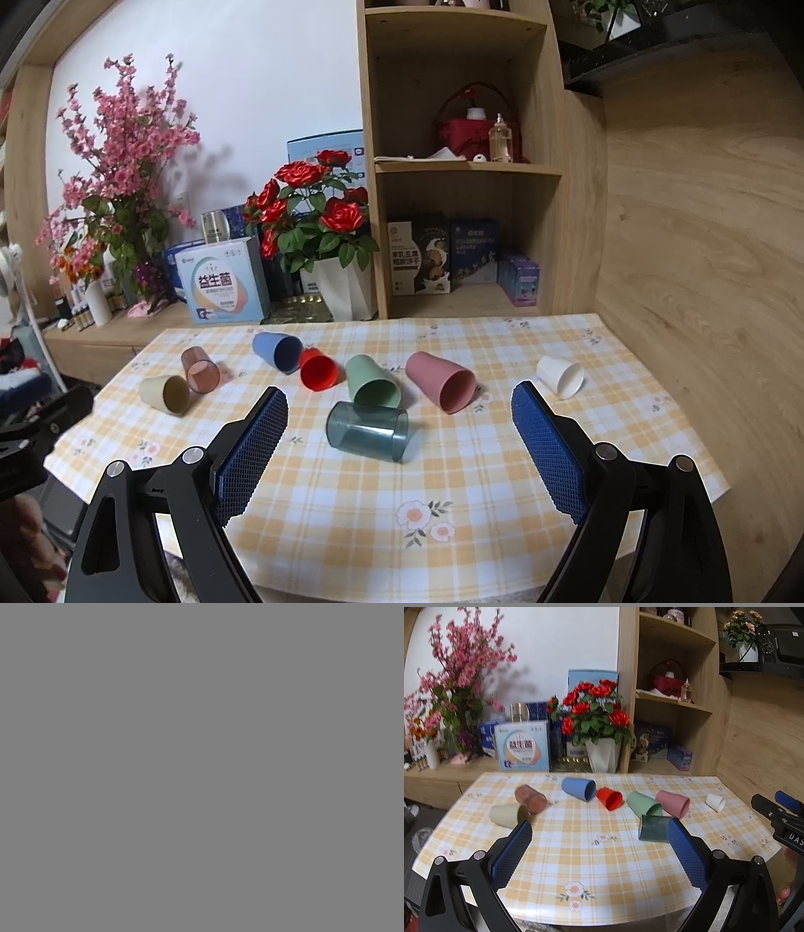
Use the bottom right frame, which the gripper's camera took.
Say whether the spot at [618, 858] sits closer to the lens than the spot at [660, 713] does.
=> yep
Estimate the camera's range to the teal cup at [654, 827].
=> 37.6 cm
Depth reading at the spot at [712, 651]?
=> 54.7 cm
